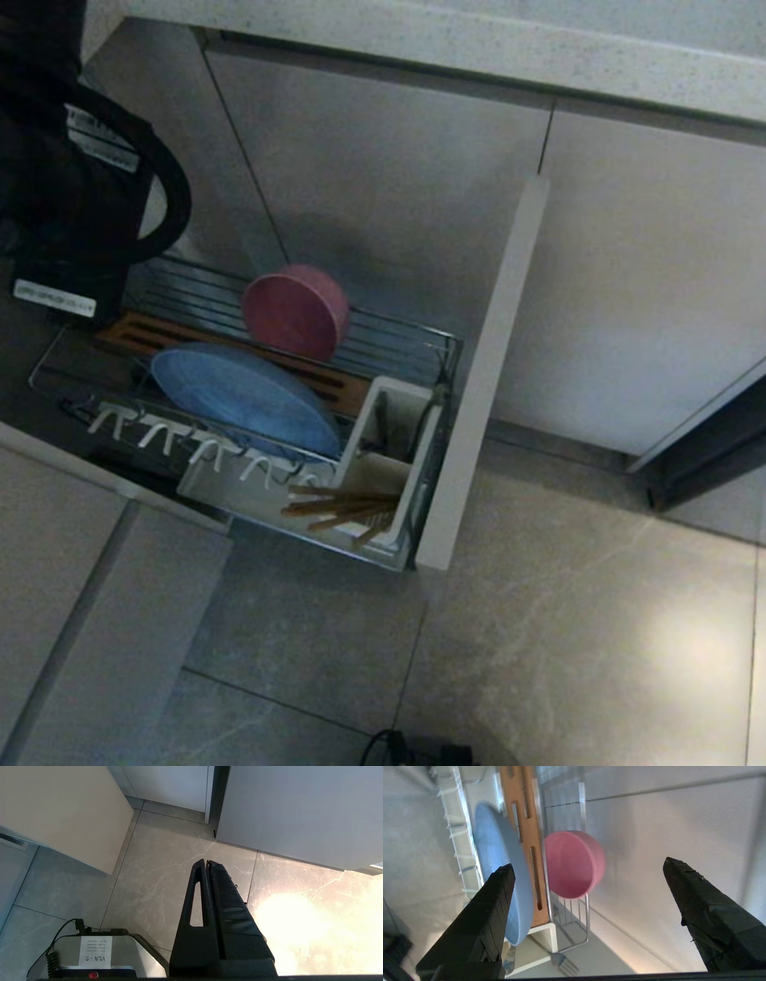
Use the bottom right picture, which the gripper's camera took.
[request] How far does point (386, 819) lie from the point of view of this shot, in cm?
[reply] Roughly 63.0 cm
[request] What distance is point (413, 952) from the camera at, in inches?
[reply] Roughly 30.8 in
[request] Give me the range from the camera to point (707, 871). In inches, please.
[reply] Roughly 8.8 in
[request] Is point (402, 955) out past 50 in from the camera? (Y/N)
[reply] N
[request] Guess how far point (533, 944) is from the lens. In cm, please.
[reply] Roughly 39.0 cm
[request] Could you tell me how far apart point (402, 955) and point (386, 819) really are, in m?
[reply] Roughly 0.489 m
